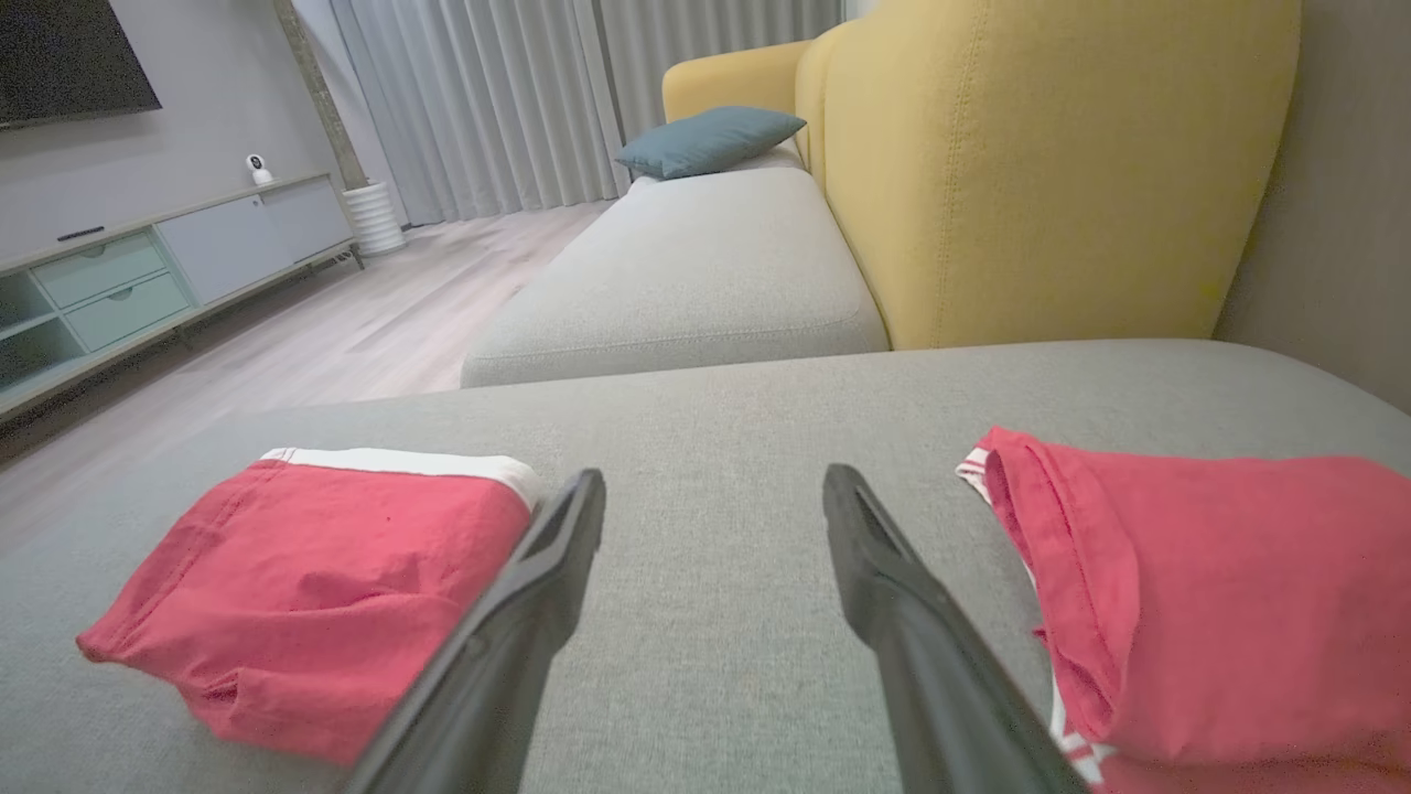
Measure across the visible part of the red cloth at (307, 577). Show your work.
True span ≈ 14.9 cm
Edges: (200, 719), (403, 453)
Span in pixels = √((403 - 200)² + (719 - 453)²) = 335 px
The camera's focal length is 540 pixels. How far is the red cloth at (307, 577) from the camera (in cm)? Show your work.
Distance from the camera = focal length × true span / span in pixels = 540 × 14.9 / 335 = 24.0 cm
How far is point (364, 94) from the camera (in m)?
3.431
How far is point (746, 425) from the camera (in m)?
0.376
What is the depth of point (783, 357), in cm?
64.3
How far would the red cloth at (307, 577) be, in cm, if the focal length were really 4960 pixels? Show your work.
Distance from the camera = focal length × true span / span in pixels = 4960 × 14.9 / 335 = 220.6 cm
